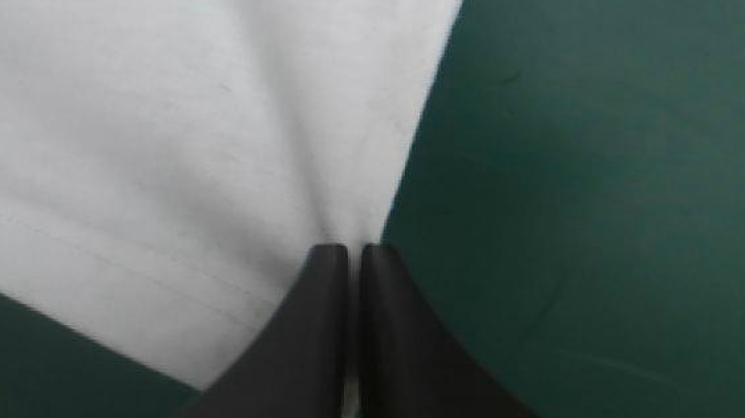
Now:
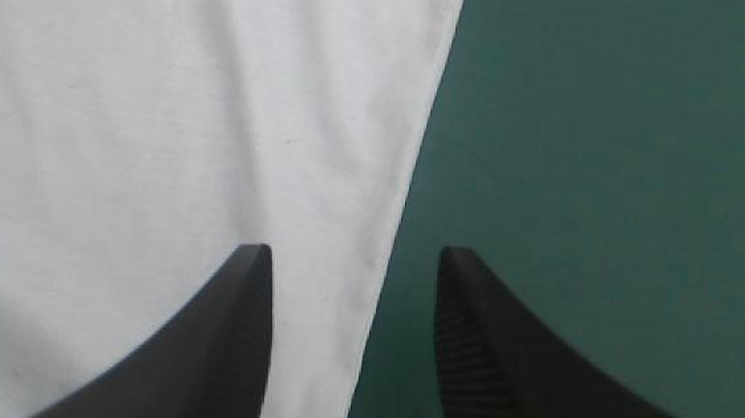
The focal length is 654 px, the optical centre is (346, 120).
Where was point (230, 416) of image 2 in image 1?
on the gripper
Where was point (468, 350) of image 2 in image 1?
on the gripper
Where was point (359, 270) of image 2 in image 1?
out of view
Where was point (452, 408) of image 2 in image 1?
on the gripper
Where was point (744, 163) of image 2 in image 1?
out of view
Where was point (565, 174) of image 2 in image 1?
out of view
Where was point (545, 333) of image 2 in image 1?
on the gripper
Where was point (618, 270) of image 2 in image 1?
out of view
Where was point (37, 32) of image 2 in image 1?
out of view
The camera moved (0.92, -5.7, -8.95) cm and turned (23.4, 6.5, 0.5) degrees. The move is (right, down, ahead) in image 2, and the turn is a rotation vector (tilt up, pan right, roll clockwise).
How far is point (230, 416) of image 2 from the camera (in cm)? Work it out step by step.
Match in image 1: it moves with the camera, so can't triangulate
Depth by eye: about 8.9 cm
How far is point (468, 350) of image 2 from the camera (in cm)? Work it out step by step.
Match in image 1: it moves with the camera, so can't triangulate
Depth by eye: about 9.6 cm
